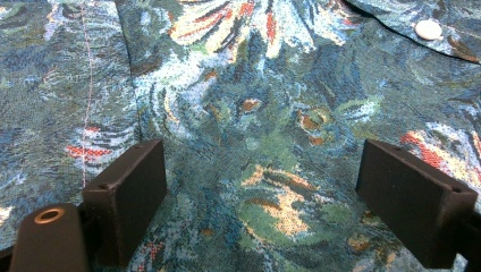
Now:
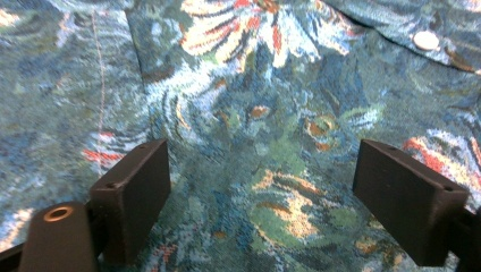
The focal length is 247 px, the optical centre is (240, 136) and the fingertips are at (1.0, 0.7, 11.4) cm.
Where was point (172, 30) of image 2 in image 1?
[161, 20]
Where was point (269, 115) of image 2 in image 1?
[260, 108]
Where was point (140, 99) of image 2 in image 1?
[128, 92]
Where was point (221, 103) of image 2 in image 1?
[211, 96]
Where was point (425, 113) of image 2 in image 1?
[425, 106]
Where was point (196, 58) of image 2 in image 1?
[185, 48]
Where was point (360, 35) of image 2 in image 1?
[357, 25]
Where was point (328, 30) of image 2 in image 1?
[325, 17]
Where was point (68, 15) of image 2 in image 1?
[56, 6]
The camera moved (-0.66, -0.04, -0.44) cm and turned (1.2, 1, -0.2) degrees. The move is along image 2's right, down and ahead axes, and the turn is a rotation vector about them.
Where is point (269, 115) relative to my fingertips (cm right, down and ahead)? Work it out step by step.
Match in image 1: (260, 108)
Lens distortion: small
Without the rotation = (260, 108) rotated by (-1.2, -1, 0.2) degrees = (256, 113)
Shift in x = 256 - 269 = -13 px
Pixels from centre = 256 - 240 = 16 px
Depth = (focal length * move right - pixels from centre * move ahead) / shift = (247 * (-0.66) - 16 * (-0.44)) / (-13) = (-163.02 - (-7.04)) / (-13) = -155.98 / (-13) = 12.0 cm
Right of the camera = (x - centre x) * depth / focal length = (269 - 240) * 12.0 / 247 = 1.4 cm
Down from the camera = (y - centre y) * depth / focal length = (115 - 136) * 12.0 / 247 = -1.0 cm
From the fingertips = (right, down, depth) - fingertips = (1.4, -1.0, 12.0) - (1.0, 0.7, 11.4) = (0.4, -1.7, 0.6) cm
Between the fingers? maybe
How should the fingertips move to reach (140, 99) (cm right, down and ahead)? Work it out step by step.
Match in image 1: (128, 92)
Lens distortion: small
Without the rotation = (128, 92) rotated by (-1.2, -1, 0.2) degrees = (123, 97)
Shift in x = 123 - 140 = -17 px
Pixels from centre = 123 - 240 = -117 px
Depth = (focal length * move right - pixels from centre * move ahead) / shift = (247 * (-0.66) - (-117) * (-0.44)) / (-17) = (-163.02 - 51.48) / (-17) = -214.5 / (-17) = 12.6 cm
Right of the camera = (x - centre x) * depth / focal length = (140 - 240) * 12.6 / 247 = -5.1 cm
Down from the camera = (y - centre y) * depth / focal length = (99 - 136) * 12.6 / 247 = -1.9 cm
From the fingertips = (right, down, depth) - fingertips = (-5.1, -1.9, 12.6) - (1.0, 0.7, 11.4) = (-6.1, -2.6, 1.2) cm
Between the fingers? no
